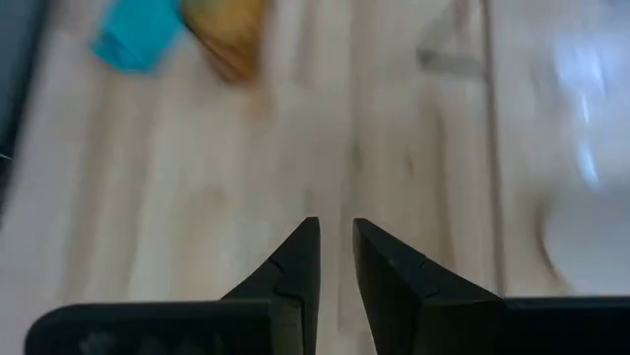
I'd like the distance from the camera to point (64, 118). I need it in mm.
Answer:
It's roughly 360mm from the lens.
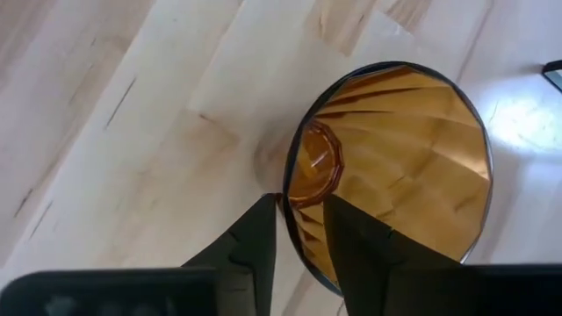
I'd like the distance from the camera to point (184, 81). I need it in mm.
Answer:
It's roughly 187mm from the lens.
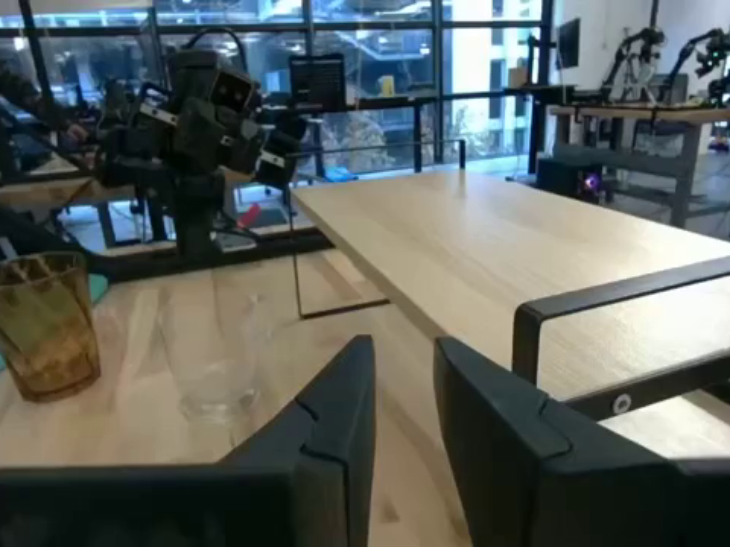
I'd like the distance from the camera to point (256, 274). I need it in mm.
Answer:
It's roughly 701mm from the lens.
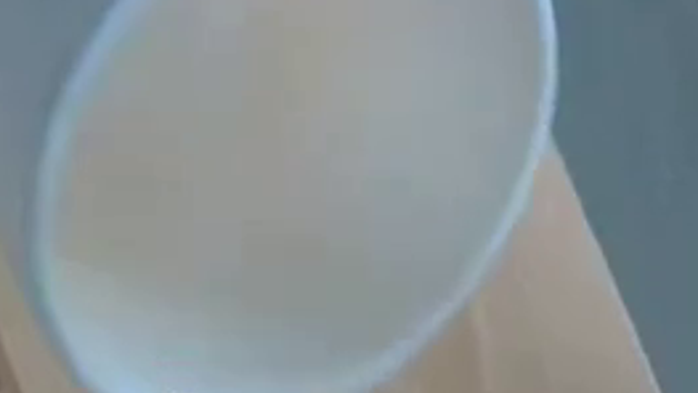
I'd like the distance from the camera to point (181, 224). I need it in mm.
Answer:
It's roughly 132mm from the lens.
